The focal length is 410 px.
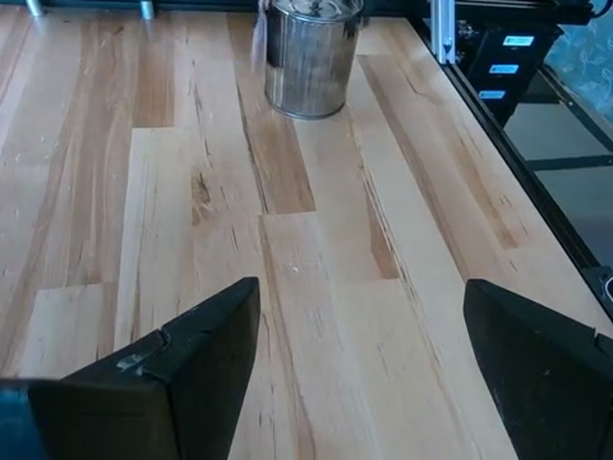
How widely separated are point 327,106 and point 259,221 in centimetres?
14.3

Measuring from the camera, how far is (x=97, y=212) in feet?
0.943

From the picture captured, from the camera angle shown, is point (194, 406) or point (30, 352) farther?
point (30, 352)

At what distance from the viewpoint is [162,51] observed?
1.368 ft

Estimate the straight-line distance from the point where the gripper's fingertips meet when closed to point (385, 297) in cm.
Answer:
16.4

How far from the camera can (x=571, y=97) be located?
82.98 inches

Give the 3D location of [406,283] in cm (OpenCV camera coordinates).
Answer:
(6.8, 3.6, 27.5)

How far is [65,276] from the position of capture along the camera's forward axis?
0.837 ft

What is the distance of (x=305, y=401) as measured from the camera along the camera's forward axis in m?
0.222

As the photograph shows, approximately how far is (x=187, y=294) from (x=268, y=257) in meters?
0.057

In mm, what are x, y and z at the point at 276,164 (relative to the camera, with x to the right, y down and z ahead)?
(-24, -53, 334)

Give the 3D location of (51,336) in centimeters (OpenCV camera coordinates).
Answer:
(-13.9, 5.8, 23.2)

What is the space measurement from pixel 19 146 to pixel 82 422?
0.345 m

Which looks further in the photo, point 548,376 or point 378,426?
point 378,426

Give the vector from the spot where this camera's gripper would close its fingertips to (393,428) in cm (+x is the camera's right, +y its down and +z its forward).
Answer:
(3.1, 8.6, 10.8)

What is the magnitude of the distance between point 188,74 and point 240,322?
1.195ft

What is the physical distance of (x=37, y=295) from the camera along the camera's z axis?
9.68 inches

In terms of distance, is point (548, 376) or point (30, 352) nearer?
point (548, 376)

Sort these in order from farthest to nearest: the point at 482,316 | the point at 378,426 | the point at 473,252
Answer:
1. the point at 473,252
2. the point at 378,426
3. the point at 482,316

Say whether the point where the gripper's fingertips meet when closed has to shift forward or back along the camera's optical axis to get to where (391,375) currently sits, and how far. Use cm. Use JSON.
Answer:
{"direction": "forward", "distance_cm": 12.6}

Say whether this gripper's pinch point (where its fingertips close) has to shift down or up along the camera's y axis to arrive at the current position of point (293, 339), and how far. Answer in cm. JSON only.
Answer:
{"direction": "down", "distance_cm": 4.4}

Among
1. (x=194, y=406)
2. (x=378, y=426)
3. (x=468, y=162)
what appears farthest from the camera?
(x=468, y=162)

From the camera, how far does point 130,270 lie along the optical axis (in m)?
0.262

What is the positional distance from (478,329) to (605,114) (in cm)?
255.0

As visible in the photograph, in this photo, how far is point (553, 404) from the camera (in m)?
0.069

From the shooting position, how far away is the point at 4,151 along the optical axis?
0.313m
